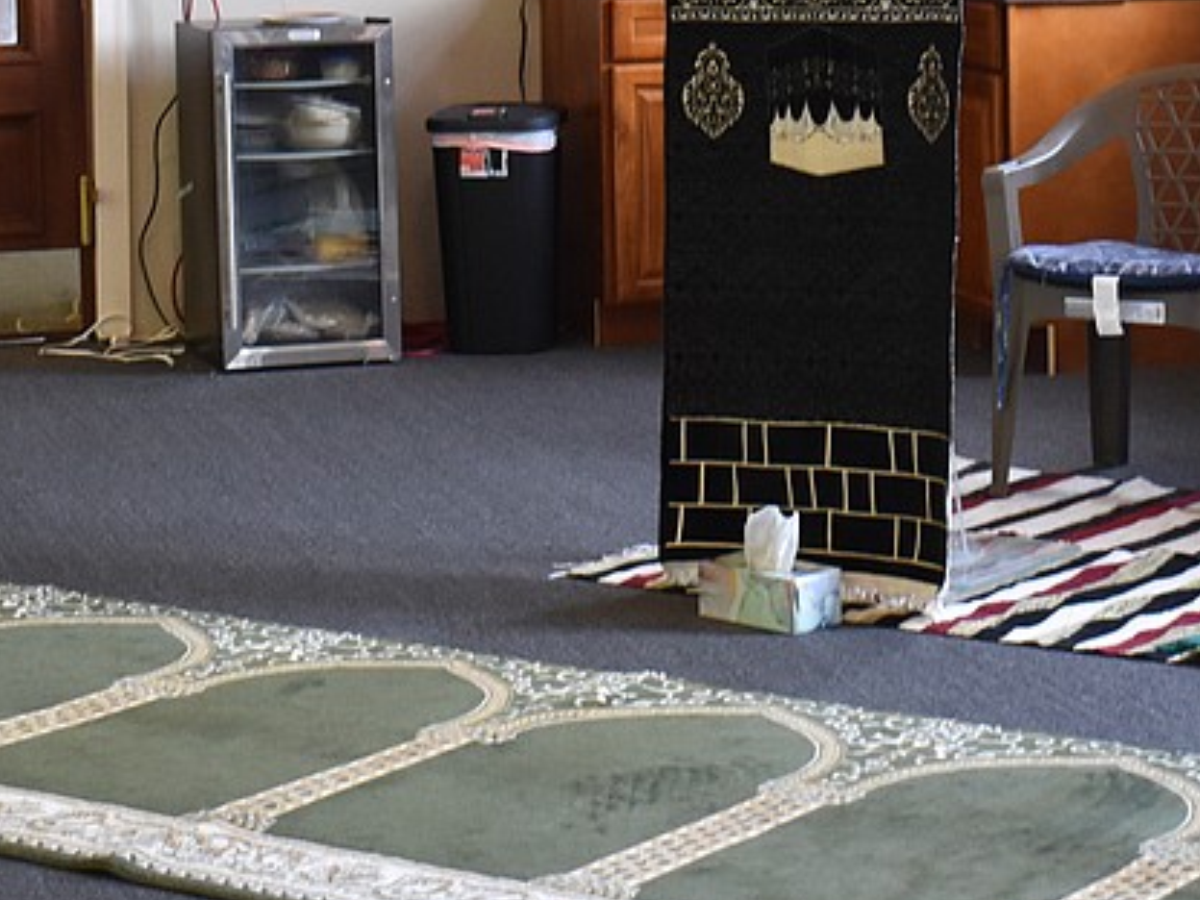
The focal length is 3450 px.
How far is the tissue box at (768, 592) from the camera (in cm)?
628.5
